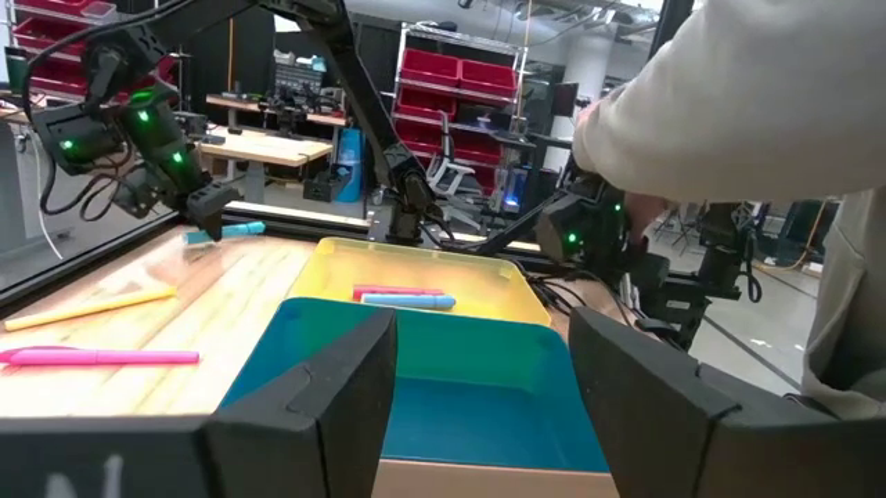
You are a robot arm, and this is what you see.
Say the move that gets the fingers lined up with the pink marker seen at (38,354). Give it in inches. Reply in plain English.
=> Getting the TCP in line with the pink marker seen at (38,354) takes 13.4 inches left and 5.7 inches down.
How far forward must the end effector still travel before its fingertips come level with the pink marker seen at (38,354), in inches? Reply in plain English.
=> Projected onto the approach axis, the distance from the fingertips to the pink marker seen at (38,354) comes to 8.3 inches.
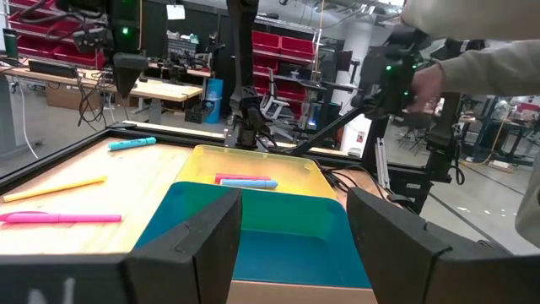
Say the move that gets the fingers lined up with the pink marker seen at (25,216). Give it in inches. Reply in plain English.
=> Getting the TCP in line with the pink marker seen at (25,216) takes 13.3 inches left and 5.7 inches down.
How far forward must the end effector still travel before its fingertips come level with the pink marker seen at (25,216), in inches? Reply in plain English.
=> Projected onto the approach axis, the distance from the fingertips to the pink marker seen at (25,216) comes to 8.3 inches.
